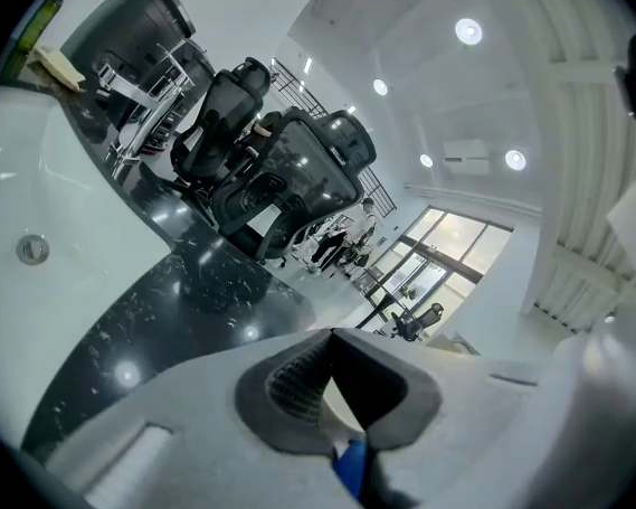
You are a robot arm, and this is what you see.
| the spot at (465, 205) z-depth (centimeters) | 403 |
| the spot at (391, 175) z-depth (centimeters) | 549 |
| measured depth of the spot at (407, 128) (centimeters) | 417 |
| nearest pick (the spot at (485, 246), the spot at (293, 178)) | spot at (293, 178) |
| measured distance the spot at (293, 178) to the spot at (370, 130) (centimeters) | 569 |
